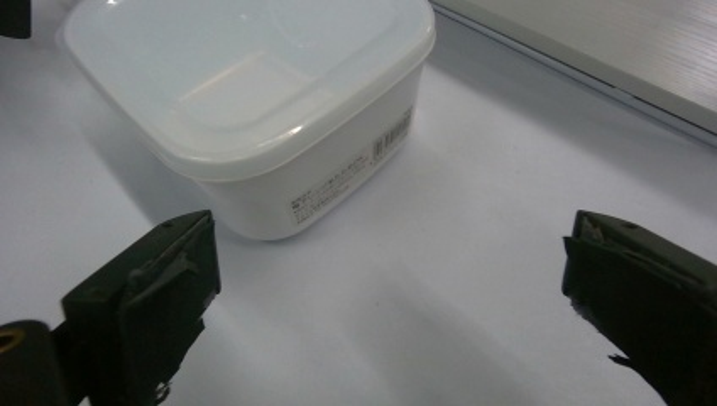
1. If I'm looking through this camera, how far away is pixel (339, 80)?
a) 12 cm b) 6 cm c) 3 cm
a)
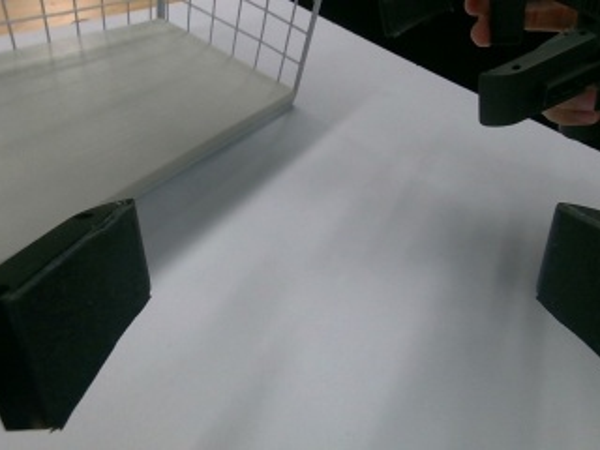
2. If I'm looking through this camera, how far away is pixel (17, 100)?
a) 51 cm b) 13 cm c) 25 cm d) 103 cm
c)
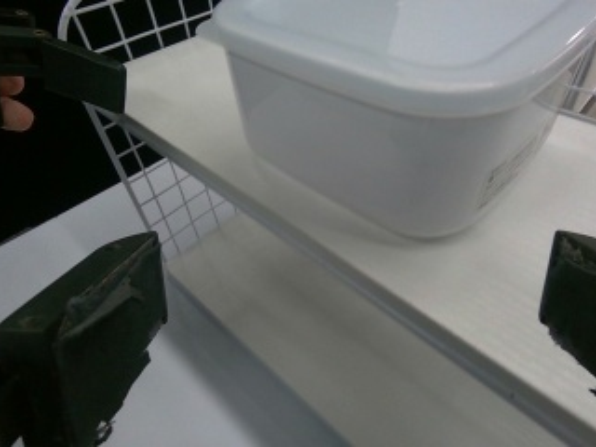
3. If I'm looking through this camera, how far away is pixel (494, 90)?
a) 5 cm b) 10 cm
b)
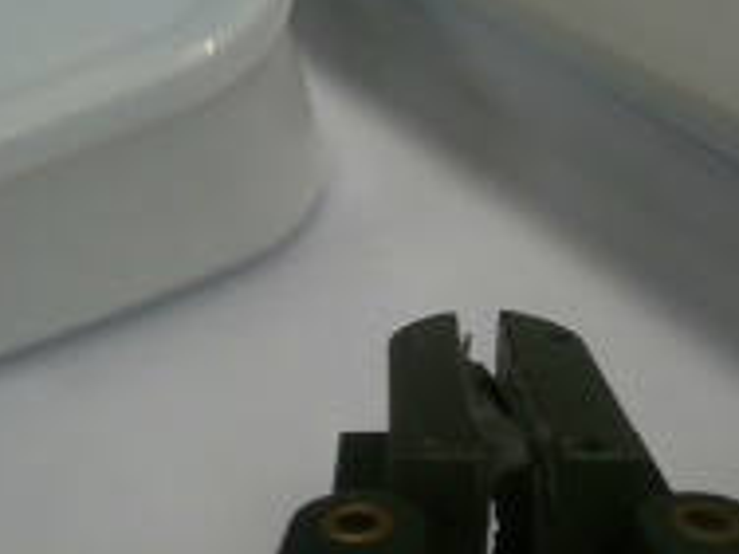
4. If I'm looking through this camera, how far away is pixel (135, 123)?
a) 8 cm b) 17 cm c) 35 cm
b)
